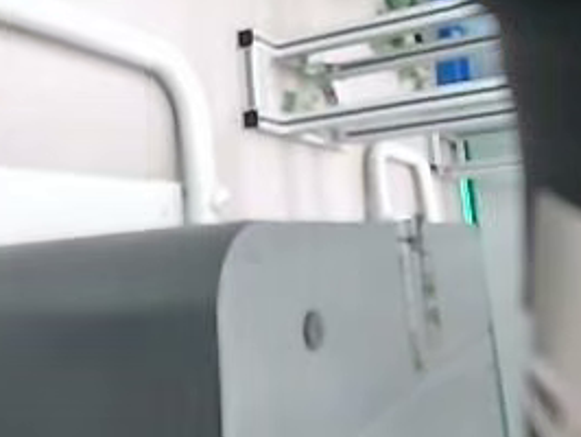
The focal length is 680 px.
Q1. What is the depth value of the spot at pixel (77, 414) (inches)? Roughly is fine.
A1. 13

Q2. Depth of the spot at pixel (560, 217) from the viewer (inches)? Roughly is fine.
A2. 3

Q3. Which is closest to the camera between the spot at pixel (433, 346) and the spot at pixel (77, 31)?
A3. spot at pixel (433, 346)

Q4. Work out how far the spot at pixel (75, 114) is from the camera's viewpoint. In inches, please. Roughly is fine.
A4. 30

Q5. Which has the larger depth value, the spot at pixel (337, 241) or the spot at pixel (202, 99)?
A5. spot at pixel (202, 99)

